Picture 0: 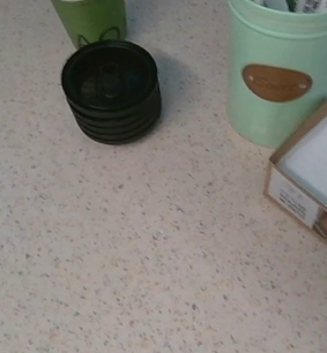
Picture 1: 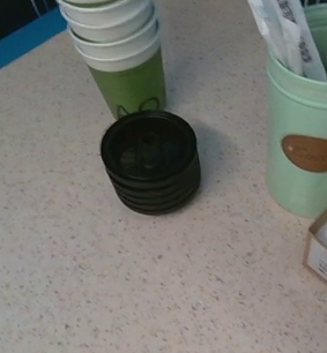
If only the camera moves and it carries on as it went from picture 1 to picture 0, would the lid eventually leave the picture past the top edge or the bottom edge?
the top edge
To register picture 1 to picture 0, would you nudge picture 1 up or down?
up
